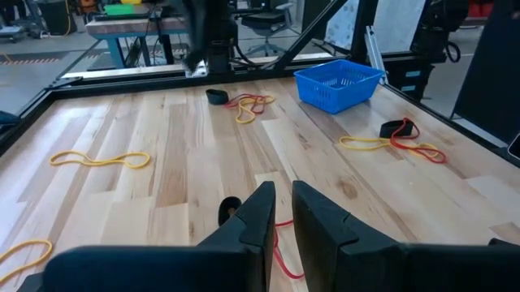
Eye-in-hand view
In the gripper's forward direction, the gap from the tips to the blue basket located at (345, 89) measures 38.3 centimetres.
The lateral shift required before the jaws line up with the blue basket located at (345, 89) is 13.9 centimetres to the right.
